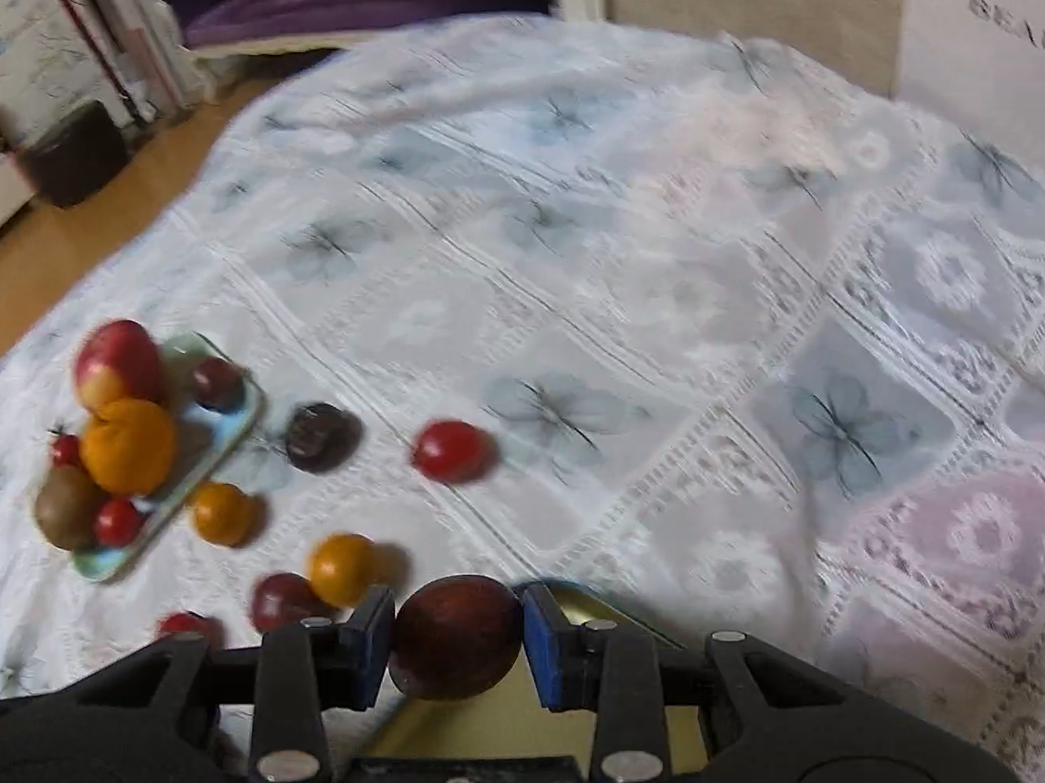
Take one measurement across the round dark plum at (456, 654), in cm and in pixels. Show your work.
Actual size ≈ 2.9 cm
Edges: (456, 575), (456, 701)
Size in pixels = 701 − 575 = 126 px
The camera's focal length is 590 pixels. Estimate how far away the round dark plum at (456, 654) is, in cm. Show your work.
Distance from the camera = focal length × actual size / size in pixels = 590 × 2.9 / 126 = 13.6 cm
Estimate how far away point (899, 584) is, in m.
0.21
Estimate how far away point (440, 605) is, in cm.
12.9
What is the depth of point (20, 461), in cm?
44.1
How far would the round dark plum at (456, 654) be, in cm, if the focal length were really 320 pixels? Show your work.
Distance from the camera = focal length × actual size / size in pixels = 320 × 2.9 / 126 = 7.4 cm
